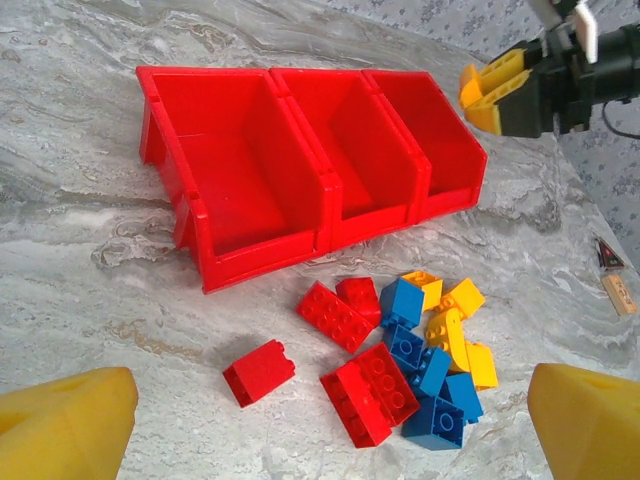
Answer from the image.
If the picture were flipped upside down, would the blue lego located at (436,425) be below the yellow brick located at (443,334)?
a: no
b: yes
a: no
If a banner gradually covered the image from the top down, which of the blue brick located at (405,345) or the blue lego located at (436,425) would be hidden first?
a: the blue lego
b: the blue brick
b: the blue brick
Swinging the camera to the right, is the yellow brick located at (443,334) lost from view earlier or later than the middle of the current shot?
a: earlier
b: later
b: later
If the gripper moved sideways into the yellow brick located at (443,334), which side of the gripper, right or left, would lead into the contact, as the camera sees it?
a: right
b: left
a: right
